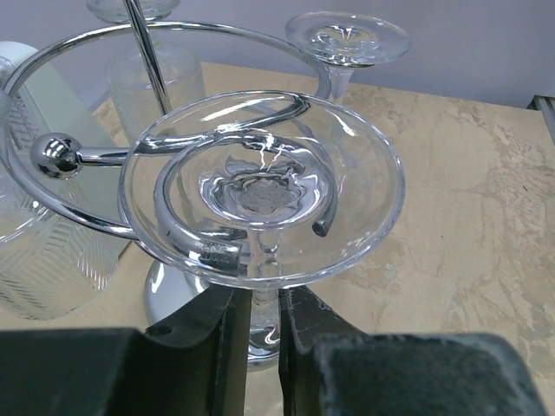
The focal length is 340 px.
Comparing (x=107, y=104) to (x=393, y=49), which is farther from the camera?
(x=107, y=104)

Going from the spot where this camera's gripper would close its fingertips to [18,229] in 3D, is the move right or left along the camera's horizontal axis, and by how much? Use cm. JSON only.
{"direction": "left", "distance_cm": 11.3}

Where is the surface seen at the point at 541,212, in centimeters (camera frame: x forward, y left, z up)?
(41.4, -32.0, -0.2)

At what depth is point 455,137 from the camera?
505 millimetres

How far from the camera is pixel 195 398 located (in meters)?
0.05

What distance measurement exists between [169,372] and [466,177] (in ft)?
1.60

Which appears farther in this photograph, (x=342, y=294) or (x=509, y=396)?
(x=342, y=294)

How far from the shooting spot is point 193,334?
0.07 metres

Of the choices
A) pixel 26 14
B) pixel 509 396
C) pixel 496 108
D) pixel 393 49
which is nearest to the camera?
pixel 509 396

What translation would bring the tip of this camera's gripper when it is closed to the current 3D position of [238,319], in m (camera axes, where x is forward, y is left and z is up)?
(-0.055, 0.004, -0.006)

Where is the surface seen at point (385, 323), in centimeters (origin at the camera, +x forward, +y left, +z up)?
(32.2, -9.8, -10.8)

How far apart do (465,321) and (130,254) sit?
1.151ft

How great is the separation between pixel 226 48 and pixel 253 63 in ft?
0.19

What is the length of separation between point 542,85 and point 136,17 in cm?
64.9

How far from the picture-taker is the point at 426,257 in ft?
1.21

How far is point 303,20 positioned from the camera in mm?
196

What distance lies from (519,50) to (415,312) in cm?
45.9

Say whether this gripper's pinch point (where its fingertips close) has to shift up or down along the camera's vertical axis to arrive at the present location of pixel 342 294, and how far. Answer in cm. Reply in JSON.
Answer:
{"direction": "down", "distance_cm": 6.0}

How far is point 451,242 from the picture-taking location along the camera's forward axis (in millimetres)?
384

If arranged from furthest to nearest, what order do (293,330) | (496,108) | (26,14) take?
(496,108)
(26,14)
(293,330)

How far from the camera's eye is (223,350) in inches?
2.77

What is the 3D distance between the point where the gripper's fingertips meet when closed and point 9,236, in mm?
116

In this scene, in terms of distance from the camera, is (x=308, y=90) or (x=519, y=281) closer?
(x=519, y=281)

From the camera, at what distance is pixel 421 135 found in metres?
0.51

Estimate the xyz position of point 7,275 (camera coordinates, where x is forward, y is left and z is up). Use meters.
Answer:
(0.160, 0.132, -0.031)

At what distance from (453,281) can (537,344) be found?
0.285 feet

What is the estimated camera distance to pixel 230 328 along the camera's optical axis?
0.261 ft
